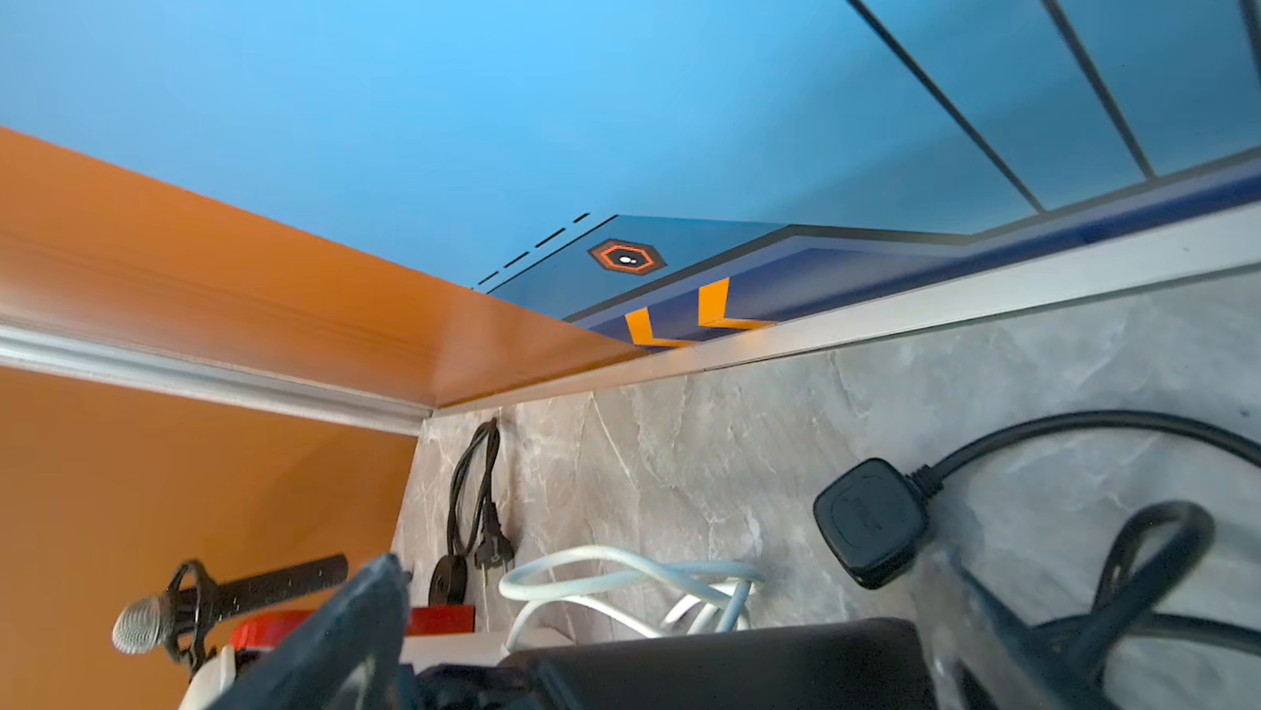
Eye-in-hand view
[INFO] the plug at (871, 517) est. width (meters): 0.047
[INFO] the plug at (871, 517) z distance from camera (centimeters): 24.4
